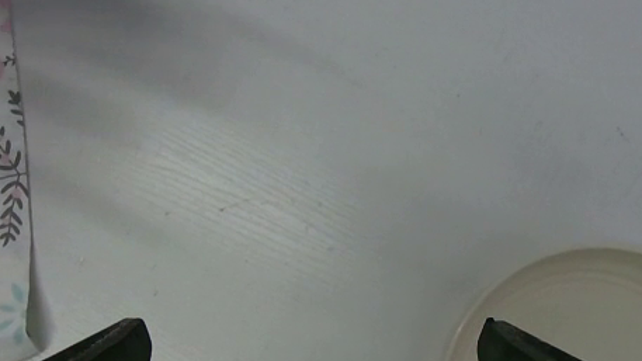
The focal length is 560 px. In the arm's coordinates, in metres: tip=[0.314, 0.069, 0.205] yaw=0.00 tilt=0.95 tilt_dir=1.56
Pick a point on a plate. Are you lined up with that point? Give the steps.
Plate: pixel (618, 308)
Spot straight below the gripper: (312, 316)
Offset right in the picture ≈ 0.194 m
Offset up in the picture ≈ 0.002 m
Picture right, in the arm's axes = (cos(yaw), sin(yaw)) = (cos(0.00), sin(0.00)) = (1.000, 0.000)
Picture up, in the arm's axes = (-sin(yaw), cos(yaw)) = (0.000, 1.000)
Move = offset right × picture right + offset up × picture up = 0.194 × (1.000, 0.000) + 0.002 × (0.000, 1.000) = (0.194, 0.002) m
Goal = tip + move = (0.314, 0.069) + (0.194, 0.002) = (0.508, 0.071) m
Distance to move = √(0.194² + 0.002²) = 0.194 m
Lined up (within 0.02 m)? 0.194 ≥ 0.02, so no
